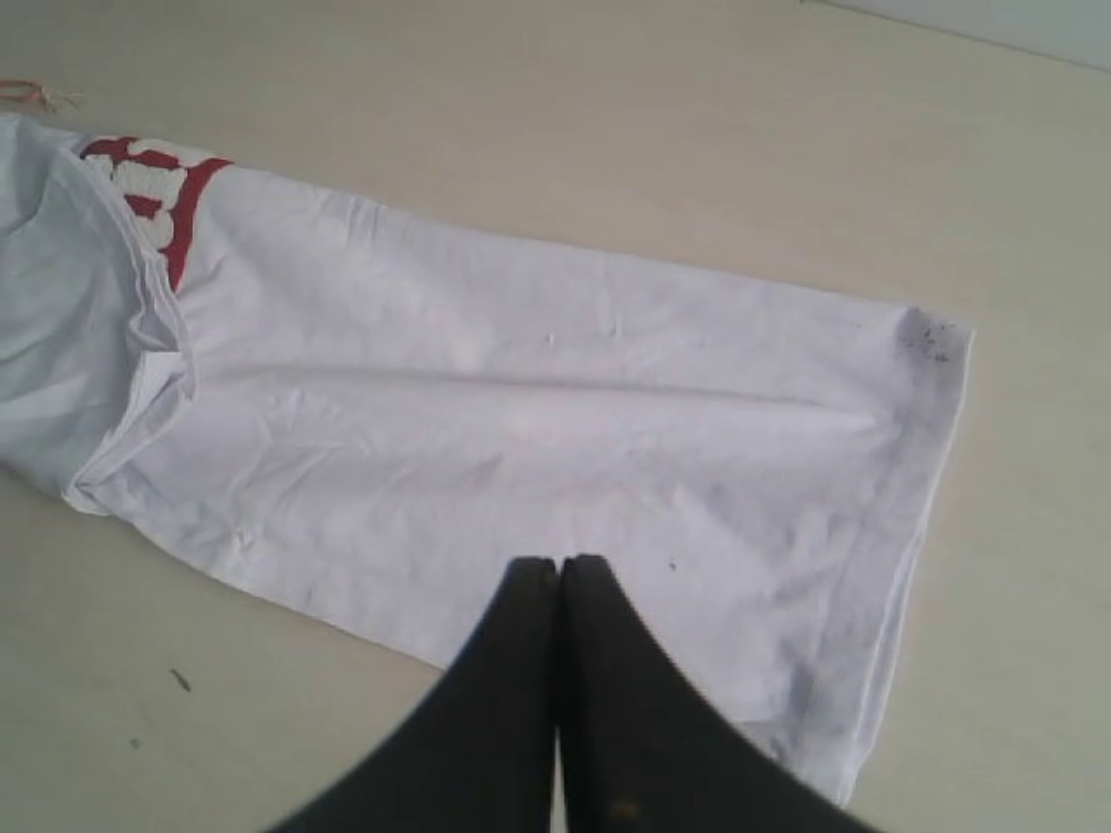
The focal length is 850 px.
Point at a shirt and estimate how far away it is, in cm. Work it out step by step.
Pixel: (521, 417)
Opposite edges: (384, 645), (487, 234)
Size in pixels = √((487 − 384)² + (645 − 234)²) = 424 px
Real size ≈ 21.8 cm
Depth = focal length × real size ÷ size in pixels = 850 × 21.8 ÷ 424 = 43.7 cm
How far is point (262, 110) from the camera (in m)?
0.527
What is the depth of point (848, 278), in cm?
43.2
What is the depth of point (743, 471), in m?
0.400
